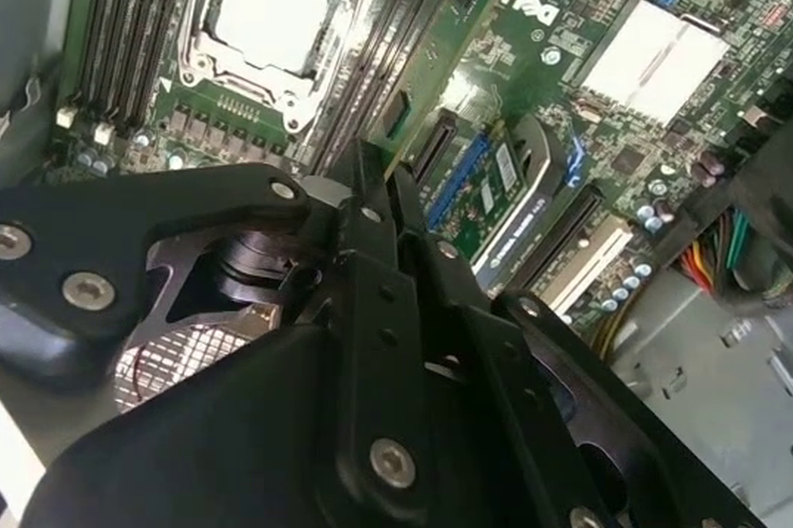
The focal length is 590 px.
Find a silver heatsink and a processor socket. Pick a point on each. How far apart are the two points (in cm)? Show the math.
Silver heatsink: pixel (644, 56), depth ~ 24.2 cm
Processor socket: pixel (269, 5), depth ~ 25.6 cm
Gap in the image plane ~ 16.0 cm
Depth gap = 25.6 - 24.2 = 1.4 cm
Total distance = sqrt(gap in the image plane**2 + depth gap**2) = sqrt(16.0**2 + 1.4**2) = 16.1 cm
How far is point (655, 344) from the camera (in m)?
0.293
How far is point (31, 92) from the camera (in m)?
0.278
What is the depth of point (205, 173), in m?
0.110
